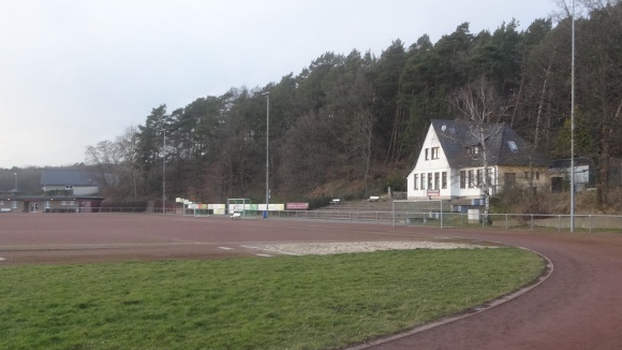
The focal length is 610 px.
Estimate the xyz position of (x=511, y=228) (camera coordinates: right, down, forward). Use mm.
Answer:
(11240, 2973, 33370)

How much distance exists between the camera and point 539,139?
145 ft

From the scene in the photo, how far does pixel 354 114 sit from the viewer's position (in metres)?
77.4

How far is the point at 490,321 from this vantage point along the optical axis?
8.73 metres

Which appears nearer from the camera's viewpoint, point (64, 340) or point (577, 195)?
point (64, 340)

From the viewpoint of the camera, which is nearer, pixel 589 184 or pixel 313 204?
pixel 589 184

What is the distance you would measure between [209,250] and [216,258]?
3.30 metres

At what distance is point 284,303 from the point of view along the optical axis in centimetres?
1007

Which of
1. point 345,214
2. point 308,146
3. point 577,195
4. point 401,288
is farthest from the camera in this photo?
point 308,146

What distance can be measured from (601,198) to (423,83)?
38489 millimetres

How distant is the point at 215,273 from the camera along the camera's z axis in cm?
1383

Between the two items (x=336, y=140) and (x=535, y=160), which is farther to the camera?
(x=336, y=140)

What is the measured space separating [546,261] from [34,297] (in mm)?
12430

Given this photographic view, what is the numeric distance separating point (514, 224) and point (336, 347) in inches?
1143

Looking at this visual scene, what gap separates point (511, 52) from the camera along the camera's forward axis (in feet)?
216

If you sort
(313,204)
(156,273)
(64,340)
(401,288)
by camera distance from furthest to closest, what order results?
(313,204)
(156,273)
(401,288)
(64,340)

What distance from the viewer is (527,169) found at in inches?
1704

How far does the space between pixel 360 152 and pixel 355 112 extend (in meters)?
5.20

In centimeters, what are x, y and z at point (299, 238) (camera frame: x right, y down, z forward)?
(-49, 295, 2814)

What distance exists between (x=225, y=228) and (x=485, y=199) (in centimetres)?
1693

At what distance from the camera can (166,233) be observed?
3424 cm

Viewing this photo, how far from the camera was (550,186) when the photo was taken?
144ft

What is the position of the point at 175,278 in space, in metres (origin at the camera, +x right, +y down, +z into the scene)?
(-2.81, 2.17, 12.91)
